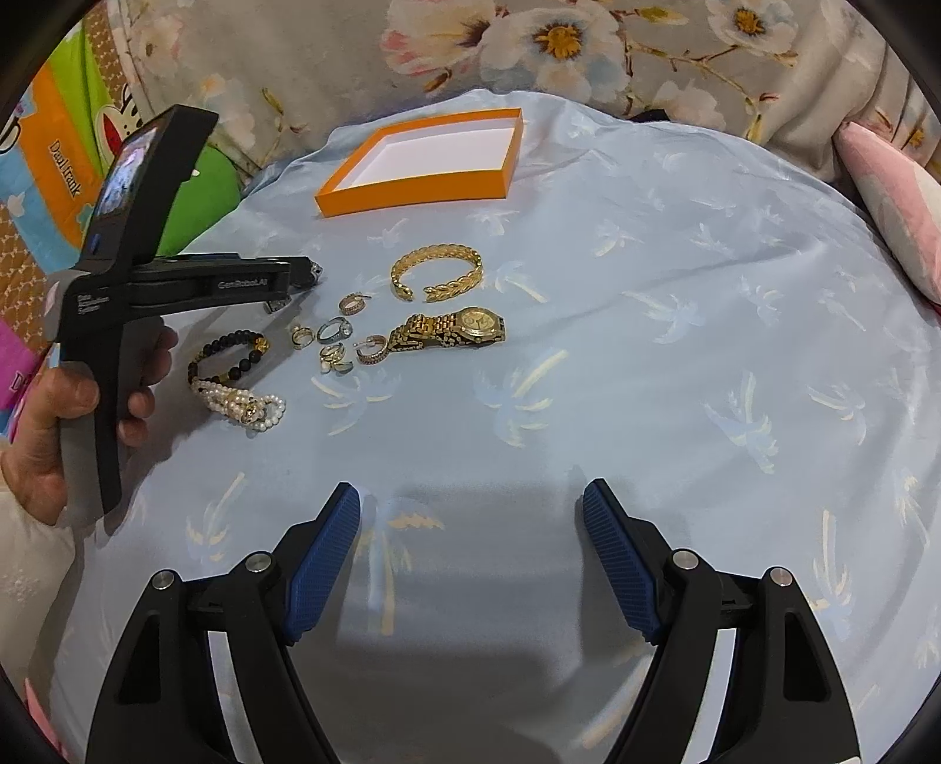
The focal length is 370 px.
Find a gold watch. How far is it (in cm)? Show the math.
Pixel: (471, 327)
Edge pixels: (392, 332), (504, 324)
Span in pixels = sqrt((504 - 392)**2 + (332 - 324)**2) = 112 px
True span ~ 5.7 cm
Distance from the camera = focal length * true span / span in pixels = 370 * 5.7 / 112 = 18.8 cm
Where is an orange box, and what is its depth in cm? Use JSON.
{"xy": [449, 157], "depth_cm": 37.2}
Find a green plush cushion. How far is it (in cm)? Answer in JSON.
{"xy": [207, 197], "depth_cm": 44.8}
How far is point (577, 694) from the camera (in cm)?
8.0
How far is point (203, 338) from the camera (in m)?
0.233
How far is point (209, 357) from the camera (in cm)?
21.3
